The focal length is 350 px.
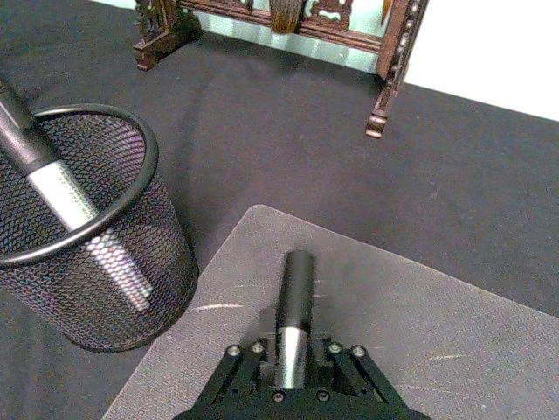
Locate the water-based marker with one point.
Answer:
[295, 289]

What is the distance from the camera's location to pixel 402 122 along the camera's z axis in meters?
0.314

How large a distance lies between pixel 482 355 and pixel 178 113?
0.972ft

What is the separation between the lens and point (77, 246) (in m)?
0.113

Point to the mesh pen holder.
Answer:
(97,289)

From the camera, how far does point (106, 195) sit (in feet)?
0.658

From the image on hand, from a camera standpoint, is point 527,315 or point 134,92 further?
point 134,92

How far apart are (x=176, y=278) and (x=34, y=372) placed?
0.287 feet

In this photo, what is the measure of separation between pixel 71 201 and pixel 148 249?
0.137 feet

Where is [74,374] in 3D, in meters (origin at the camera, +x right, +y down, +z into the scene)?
(-0.105, 0.085, 0.176)

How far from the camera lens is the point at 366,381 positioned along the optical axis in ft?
0.411

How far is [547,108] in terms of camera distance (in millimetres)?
314

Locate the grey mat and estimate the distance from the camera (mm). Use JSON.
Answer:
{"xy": [419, 332], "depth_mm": 191}

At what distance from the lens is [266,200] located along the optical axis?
253mm

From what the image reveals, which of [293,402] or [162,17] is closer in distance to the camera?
[293,402]

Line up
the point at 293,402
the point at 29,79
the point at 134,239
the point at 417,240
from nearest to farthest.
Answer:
the point at 293,402 < the point at 134,239 < the point at 417,240 < the point at 29,79

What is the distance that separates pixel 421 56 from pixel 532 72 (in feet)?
0.310

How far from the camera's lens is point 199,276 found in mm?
214

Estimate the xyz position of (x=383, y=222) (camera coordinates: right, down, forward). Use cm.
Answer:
(7.4, 0.9, 24.0)

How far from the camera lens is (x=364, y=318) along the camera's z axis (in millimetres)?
196
